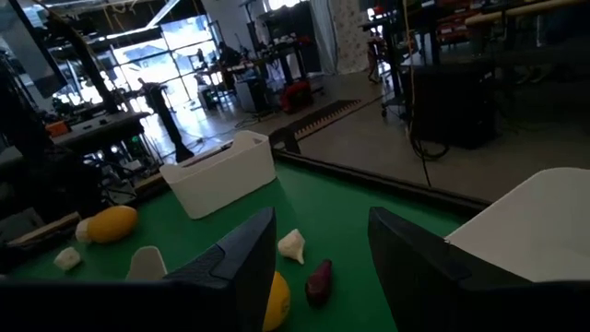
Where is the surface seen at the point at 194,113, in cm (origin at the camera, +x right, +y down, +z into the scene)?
(-175.5, -91.2, 504.5)

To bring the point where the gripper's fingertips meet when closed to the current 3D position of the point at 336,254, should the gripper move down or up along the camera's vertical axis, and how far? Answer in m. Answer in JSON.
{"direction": "down", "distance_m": 0.081}

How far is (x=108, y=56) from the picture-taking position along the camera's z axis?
4283 millimetres

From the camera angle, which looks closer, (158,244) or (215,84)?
(158,244)

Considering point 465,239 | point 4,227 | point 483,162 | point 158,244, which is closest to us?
point 465,239

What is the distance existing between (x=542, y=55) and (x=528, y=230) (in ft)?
7.369

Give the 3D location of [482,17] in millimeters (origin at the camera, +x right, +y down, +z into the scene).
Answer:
(1304, -1058, 2090)

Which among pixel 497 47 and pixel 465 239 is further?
pixel 497 47

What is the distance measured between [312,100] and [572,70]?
115.43 inches

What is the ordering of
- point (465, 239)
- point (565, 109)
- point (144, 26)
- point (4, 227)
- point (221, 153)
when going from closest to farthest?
1. point (465, 239)
2. point (221, 153)
3. point (4, 227)
4. point (565, 109)
5. point (144, 26)

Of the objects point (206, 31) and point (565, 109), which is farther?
point (206, 31)

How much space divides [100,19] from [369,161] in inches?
174.45

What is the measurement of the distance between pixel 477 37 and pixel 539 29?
1.223 feet

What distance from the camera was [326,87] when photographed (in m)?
5.007

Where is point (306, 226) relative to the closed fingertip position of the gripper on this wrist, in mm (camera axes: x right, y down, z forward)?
(1, 62, 302)

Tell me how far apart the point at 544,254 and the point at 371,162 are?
6.737 feet

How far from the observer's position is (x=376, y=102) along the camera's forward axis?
3599mm

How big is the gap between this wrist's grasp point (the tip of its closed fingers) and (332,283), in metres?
0.221

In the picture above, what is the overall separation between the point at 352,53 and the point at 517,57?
313.7 cm

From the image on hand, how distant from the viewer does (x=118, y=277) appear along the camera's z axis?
16.72 inches

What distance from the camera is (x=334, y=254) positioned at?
1.124 feet

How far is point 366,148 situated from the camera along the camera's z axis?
8.312 ft

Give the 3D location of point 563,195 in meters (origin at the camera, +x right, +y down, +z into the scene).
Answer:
(0.211, 0.022, 0.235)

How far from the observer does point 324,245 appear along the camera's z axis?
0.361 metres

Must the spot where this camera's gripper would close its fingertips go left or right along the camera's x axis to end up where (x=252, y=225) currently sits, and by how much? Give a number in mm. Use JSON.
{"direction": "left", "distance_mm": 24}

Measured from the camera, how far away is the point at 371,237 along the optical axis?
10.4 centimetres

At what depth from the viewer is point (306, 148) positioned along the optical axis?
289.4 cm
